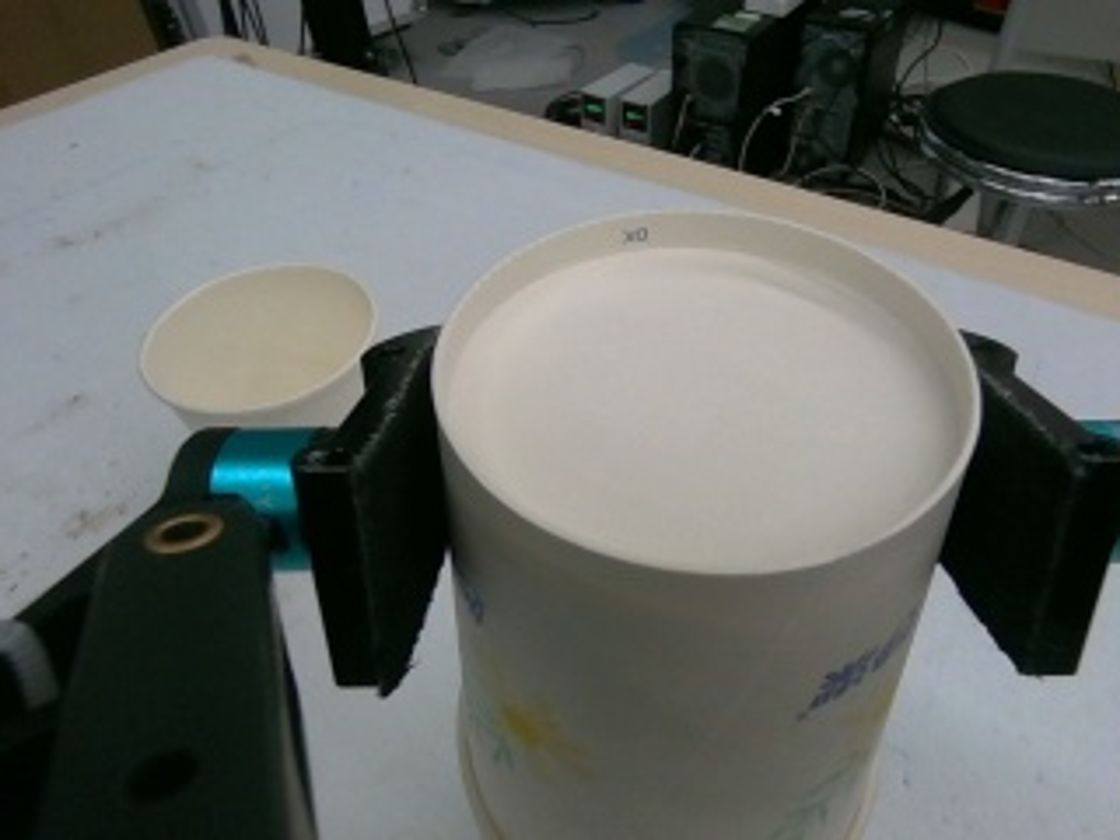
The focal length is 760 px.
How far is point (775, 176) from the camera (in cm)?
178.0
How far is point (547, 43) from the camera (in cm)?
244.7
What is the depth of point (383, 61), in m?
2.35
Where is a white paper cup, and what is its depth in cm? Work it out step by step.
Pixel: (708, 393)
Edges: (453, 526), (943, 526)
Size in pixels = 943 - 453 = 490 px
Real size ≈ 5.2 cm
Distance = focal length · real size / size in pixels = 760 · 5.2 / 490 = 8.1 cm
